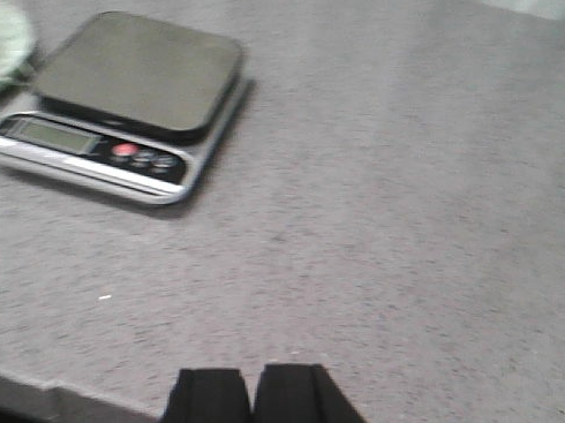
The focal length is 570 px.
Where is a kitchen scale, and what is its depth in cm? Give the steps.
Position in the image: (125, 113)
Edge pixels: (32, 79), (224, 130)
Span in the image = √((224 - 32)² + (130 - 79)²) = 199 px
Physical span ≈ 14.5 cm
Distance = focal length · physical span / span in the image = 570 · 14.5 / 199 = 41.5 cm
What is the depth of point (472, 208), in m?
0.440
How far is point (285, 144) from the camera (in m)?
0.466
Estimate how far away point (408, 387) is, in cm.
32.3
